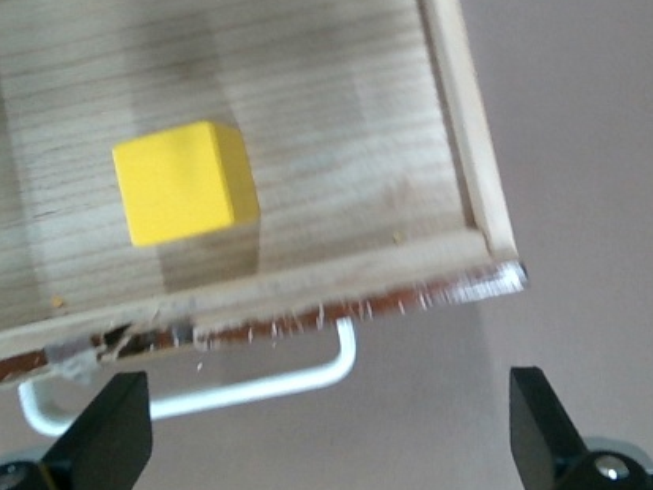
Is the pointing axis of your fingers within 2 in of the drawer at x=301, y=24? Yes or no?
No

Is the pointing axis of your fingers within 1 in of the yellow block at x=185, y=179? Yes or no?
No

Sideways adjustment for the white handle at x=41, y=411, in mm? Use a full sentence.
Relative to the jaws, the side-to-side position of the white handle at x=41, y=411 is 148 mm to the left.

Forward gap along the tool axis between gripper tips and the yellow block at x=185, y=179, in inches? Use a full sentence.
In the gripper's forward direction, the gap from the tips to the yellow block at x=185, y=179 measures 4.5 in.

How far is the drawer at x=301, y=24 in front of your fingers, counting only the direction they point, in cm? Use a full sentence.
Moving straight along its axis, the tool tip reaches the level of the drawer at x=301, y=24 after 17.1 cm.

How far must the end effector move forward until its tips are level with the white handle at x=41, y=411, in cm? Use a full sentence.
Along the tool axis, the white handle at x=41, y=411 sits beyond the tool tip by 12.4 cm.

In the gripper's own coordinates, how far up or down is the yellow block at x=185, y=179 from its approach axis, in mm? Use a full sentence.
In gripper coordinates, the vertical correction needed to align with the yellow block at x=185, y=179 is 37 mm up.

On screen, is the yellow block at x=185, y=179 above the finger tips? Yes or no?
Yes.

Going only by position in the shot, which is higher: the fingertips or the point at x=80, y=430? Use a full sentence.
The fingertips are higher in the shot.

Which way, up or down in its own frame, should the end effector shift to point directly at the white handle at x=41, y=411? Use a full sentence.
To aim directly at the white handle at x=41, y=411, the end effector must shift, in its own frame, down.

